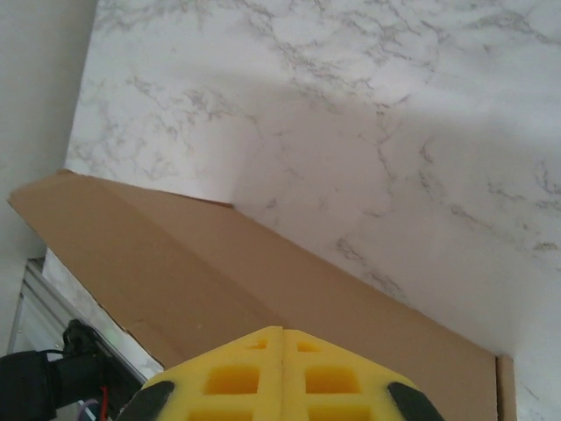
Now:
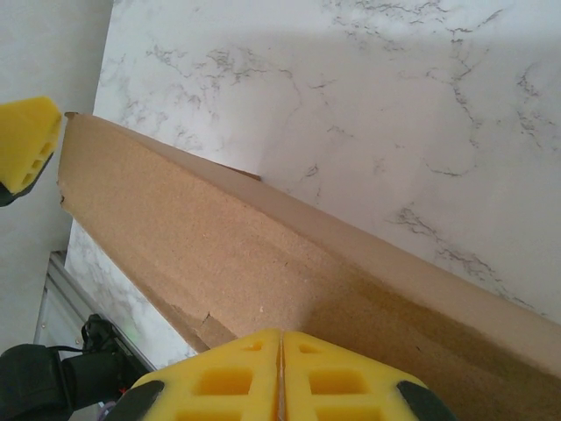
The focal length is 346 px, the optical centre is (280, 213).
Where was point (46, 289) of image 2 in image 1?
[23, 296]
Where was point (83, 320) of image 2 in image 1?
[63, 325]
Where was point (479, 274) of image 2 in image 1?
[392, 292]
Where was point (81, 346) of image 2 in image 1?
[61, 349]
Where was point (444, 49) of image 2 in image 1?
[371, 118]
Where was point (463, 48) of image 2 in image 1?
[384, 119]
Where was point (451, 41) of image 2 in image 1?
[376, 113]
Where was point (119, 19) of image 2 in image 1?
[99, 45]
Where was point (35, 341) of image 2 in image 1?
[11, 346]
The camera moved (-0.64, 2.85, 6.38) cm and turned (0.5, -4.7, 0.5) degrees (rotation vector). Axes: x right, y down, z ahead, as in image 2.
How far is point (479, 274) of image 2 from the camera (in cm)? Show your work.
Same point in image 1: (392, 292)
Lens distortion: small
With the camera's turn undone = (392, 292) rotated by (-0.5, 4.7, -0.5) degrees = (425, 297)
Shift in x = 425 − 479 = -54 px
Pixels from centre = 425 − 280 = 145 px
Depth = (focal length × move right − pixels from centre × move ahead) ÷ shift = (346 × (-0.64) − 145 × 6.38) ÷ (-54) = (-221.44 − 925.1) ÷ (-54) = -1146.54 ÷ (-54) = 21.2 cm
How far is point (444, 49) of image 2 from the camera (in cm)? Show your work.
Same point in image 1: (371, 118)
Lens distortion: small
With the camera's turn undone = (371, 118) rotated by (-0.5, 4.7, -0.5) degrees = (401, 118)
Shift in y = 118 − 49 = 69 px
Pixels from centre = 118 − 213 = -95 px
Depth = (focal length × move down − pixels from centre × move ahead) ÷ shift = (346 × 2.85 − (-95) × 6.38) ÷ 69 = (986.1 − (-606.1)) ÷ 69 = 1592.2 ÷ 69 = 23.1 cm
